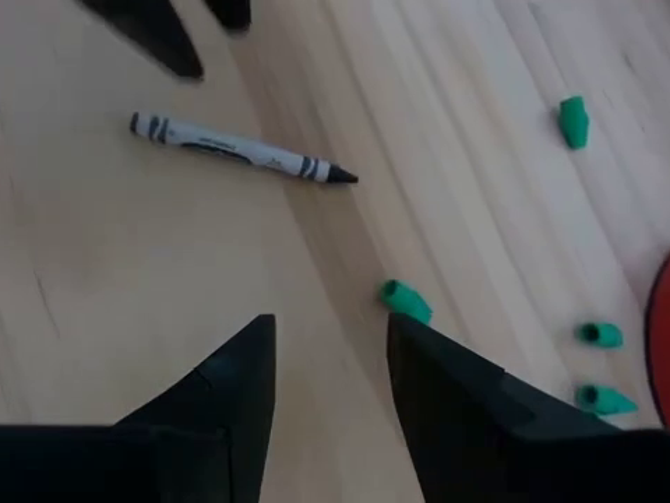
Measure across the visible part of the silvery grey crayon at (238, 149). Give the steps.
Real size ≈ 9.1 cm
Edges: (132, 122), (356, 180)
Size in pixels = √((356 − 132)² + (180 − 122)²) = 231 px
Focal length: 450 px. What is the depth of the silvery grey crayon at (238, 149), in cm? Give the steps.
Distance from the camera = focal length × real size / size in pixels = 450 × 9.1 / 231 = 17.7 cm
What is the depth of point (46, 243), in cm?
15.9
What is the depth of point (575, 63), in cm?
23.4
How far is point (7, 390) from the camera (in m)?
0.15
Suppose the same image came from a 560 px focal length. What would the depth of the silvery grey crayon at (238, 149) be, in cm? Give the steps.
Distance from the camera = focal length × real size / size in pixels = 560 × 9.1 / 231 = 22.1 cm
